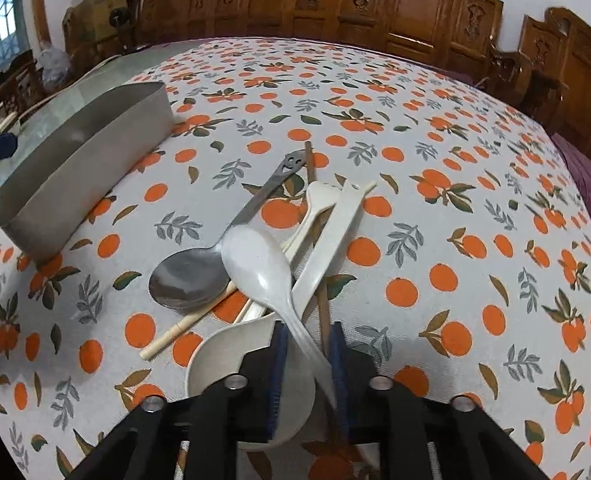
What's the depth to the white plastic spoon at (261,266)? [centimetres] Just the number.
13.5

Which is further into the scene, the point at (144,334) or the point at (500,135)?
point at (500,135)

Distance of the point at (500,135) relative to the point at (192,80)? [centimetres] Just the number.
47.4

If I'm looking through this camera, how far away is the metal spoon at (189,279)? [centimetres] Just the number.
13.8

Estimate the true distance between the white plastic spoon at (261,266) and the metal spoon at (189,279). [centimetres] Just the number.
4.1

